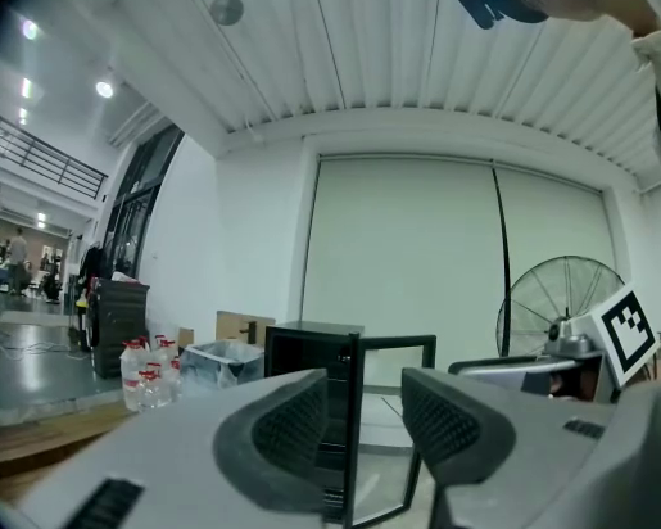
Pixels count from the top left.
How distant is pixel column 285, row 134 from pixel column 240, row 356 in m?
2.0 m
depth from camera for pixel column 214, row 312
(Unit: m)
1.6 m
How far are pixel column 193, row 172 and pixel column 214, row 312 from each other in m?
1.8 m
Let me know the depth of pixel column 503, row 199. (Unit: m)
1.3 m
Find the depth of pixel column 484, row 315. (Unit: m)
1.2 m
what is distance of pixel column 285, row 134 to the camera
(Unit: m)
1.7 m
Pixel column 240, row 356 and pixel column 193, row 172: which of them is farther from the lens?
pixel column 193, row 172
What's the camera depth reading for pixel column 503, row 213 in m?
1.3 m
